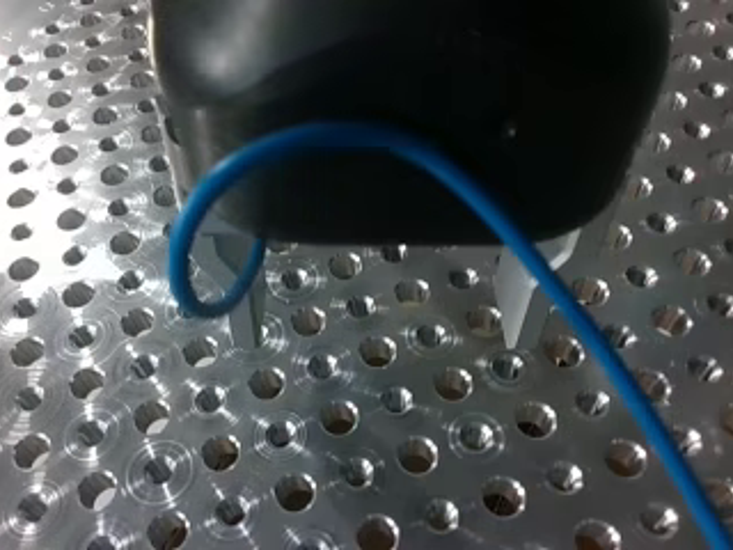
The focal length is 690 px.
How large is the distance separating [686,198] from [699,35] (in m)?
0.075

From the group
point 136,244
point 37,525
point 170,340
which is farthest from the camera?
point 136,244

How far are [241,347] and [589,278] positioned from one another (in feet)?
0.300

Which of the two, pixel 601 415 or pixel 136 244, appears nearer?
pixel 601 415

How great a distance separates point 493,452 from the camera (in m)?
0.157

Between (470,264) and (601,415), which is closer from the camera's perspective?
(601,415)

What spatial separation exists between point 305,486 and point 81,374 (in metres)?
0.065

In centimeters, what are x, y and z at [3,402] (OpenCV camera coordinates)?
(-9.0, 3.2, 16.8)

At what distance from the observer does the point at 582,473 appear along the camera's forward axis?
0.154 m

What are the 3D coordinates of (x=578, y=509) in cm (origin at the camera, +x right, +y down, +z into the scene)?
(4.5, 5.0, 14.9)

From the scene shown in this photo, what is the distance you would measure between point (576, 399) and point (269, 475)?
7.3cm

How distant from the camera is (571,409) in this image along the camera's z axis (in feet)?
0.534

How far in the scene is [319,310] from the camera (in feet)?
0.595

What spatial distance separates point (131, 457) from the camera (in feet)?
0.521

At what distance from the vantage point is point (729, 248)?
0.190 metres

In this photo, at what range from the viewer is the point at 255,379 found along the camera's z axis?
0.561 feet

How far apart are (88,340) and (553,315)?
120 mm

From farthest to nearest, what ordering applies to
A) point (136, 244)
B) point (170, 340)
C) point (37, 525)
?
point (136, 244) → point (170, 340) → point (37, 525)

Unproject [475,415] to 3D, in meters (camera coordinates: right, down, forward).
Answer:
(0.025, 0.033, 0.163)

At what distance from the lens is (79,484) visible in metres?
0.155

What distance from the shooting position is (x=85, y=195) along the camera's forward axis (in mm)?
209

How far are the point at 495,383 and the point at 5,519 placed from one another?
116mm

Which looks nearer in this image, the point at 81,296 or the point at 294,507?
the point at 294,507
